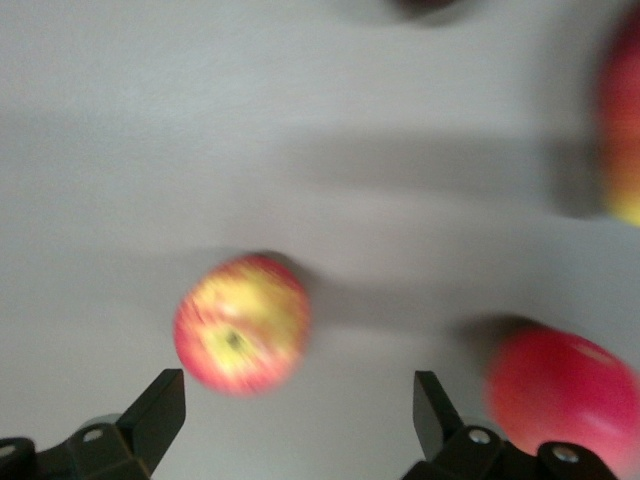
Question: Which way should I push the apple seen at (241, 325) to get it closer to the oblong red-yellow fruit seen at (618, 85): right or left, from the camera's view?
Answer: Right

Question: To slide the oblong red-yellow fruit seen at (618, 85) toward the apple, which way should I push it, right or left, from the camera's view?
Answer: Left

Question: Which of the oblong red-yellow fruit seen at (618, 85) or the apple leaves more empty space between itself and the top of the image?
Answer: The apple

Question: Scanning this photo from bottom to top, which do you reach first, the apple or the oblong red-yellow fruit seen at (618, 85)?
Answer: The apple

